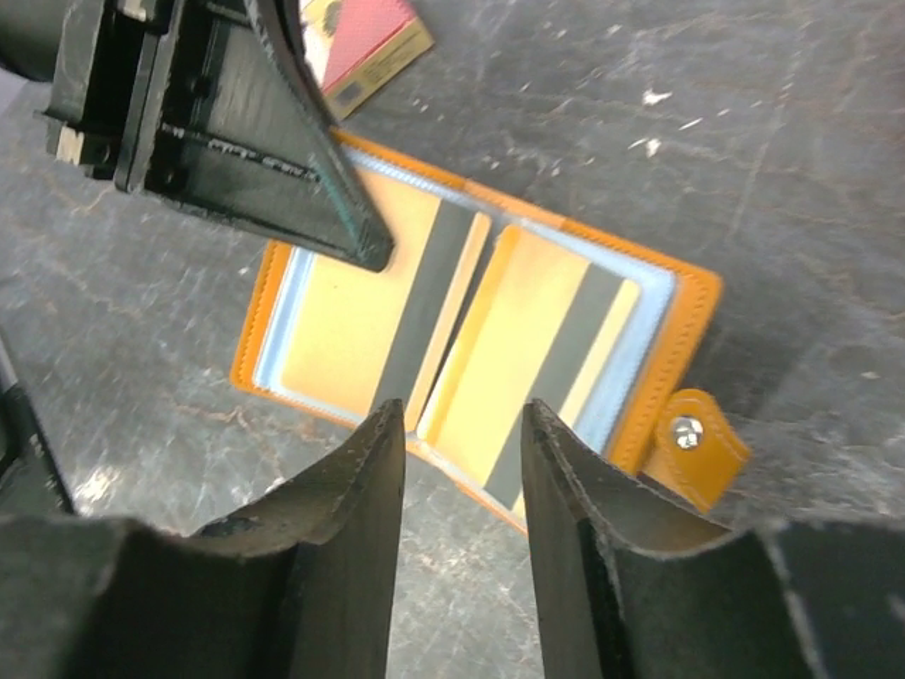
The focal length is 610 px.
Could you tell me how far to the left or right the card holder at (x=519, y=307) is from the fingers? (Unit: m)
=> right 0.018
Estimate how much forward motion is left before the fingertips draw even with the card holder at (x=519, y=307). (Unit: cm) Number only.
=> 5.5
